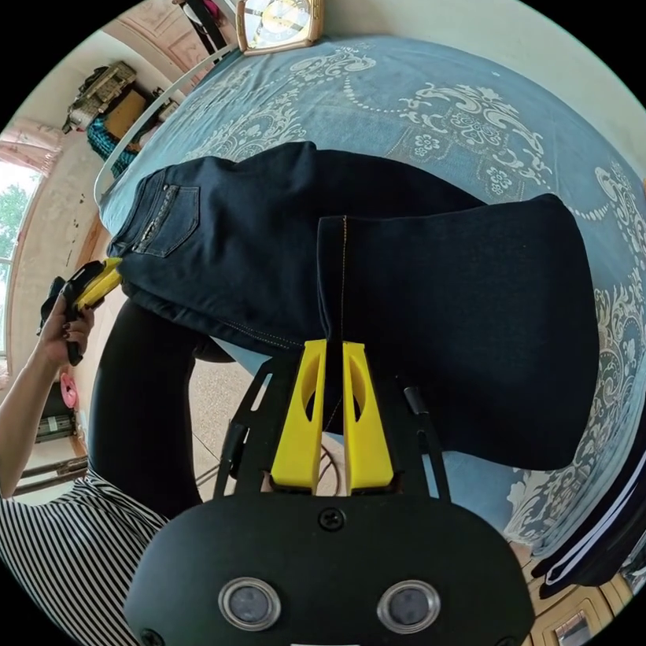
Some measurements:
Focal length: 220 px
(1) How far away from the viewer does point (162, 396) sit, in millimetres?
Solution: 279 mm
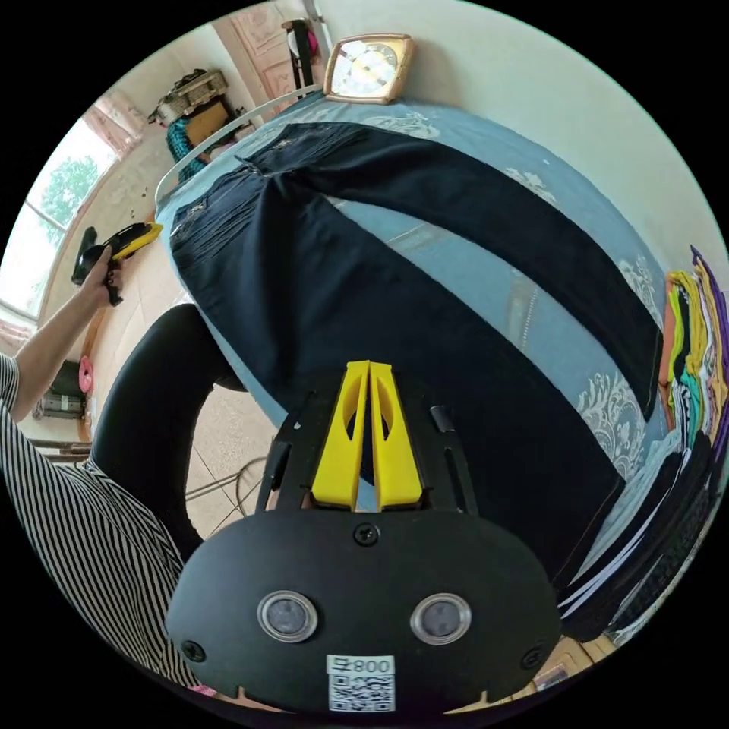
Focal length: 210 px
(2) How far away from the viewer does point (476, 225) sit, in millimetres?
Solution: 235 mm
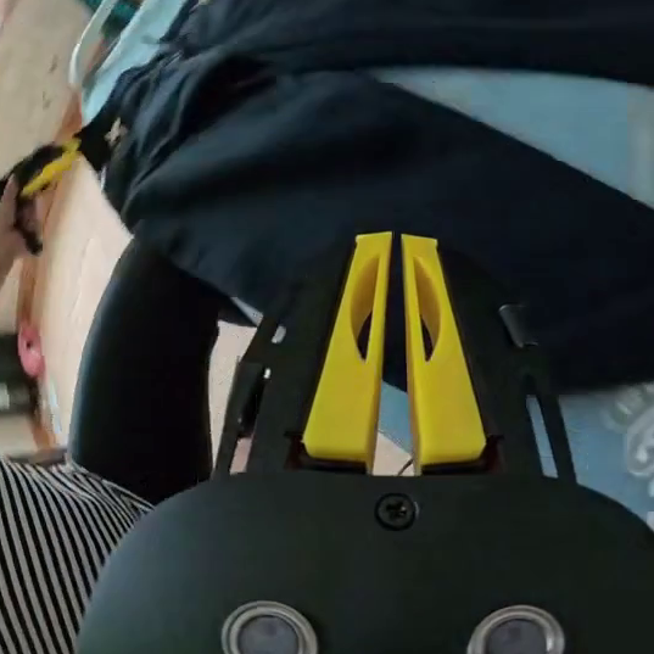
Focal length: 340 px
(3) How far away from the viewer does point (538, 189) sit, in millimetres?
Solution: 188 mm
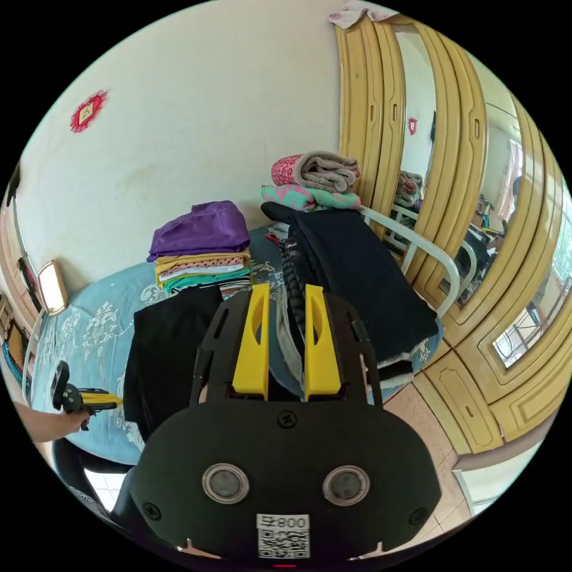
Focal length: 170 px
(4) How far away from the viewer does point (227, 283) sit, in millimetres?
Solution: 450 mm
